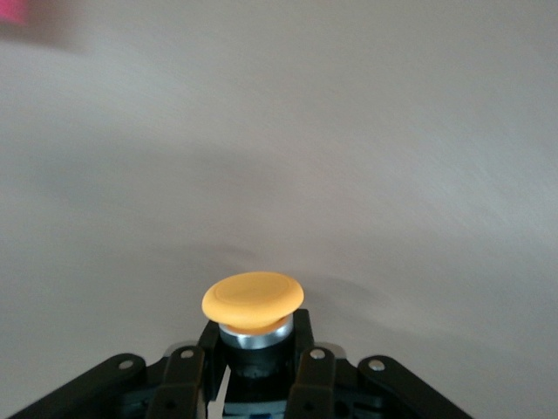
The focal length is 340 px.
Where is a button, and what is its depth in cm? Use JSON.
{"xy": [253, 303], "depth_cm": 11.8}
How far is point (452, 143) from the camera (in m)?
0.17
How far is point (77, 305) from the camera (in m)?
0.20
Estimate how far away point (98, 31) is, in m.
0.17
